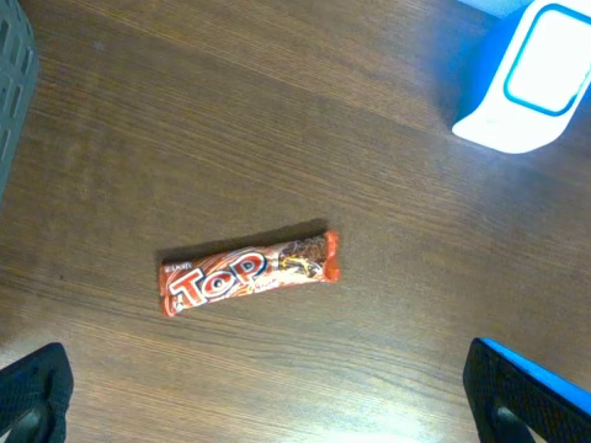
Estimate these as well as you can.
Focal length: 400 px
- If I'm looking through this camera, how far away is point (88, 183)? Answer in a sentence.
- The range from the camera to point (88, 183) is 365 millimetres.
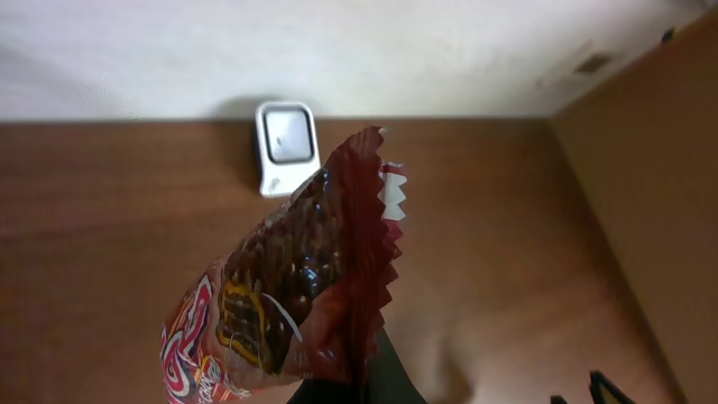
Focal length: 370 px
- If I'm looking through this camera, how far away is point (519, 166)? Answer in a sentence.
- The range from the camera to point (519, 166) is 905 millimetres.
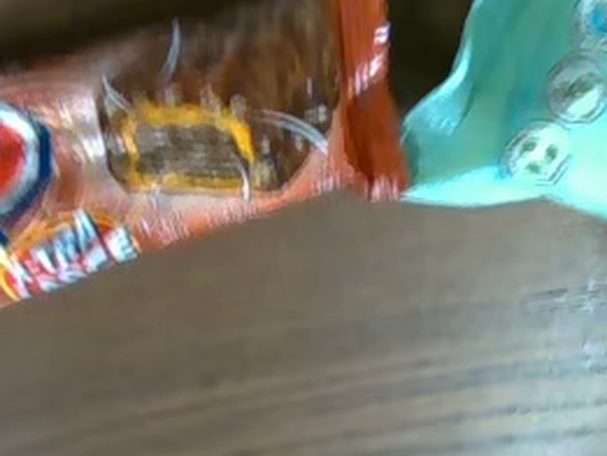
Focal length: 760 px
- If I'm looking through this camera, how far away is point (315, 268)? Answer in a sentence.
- The range from the camera to point (315, 268) is 192 millimetres.
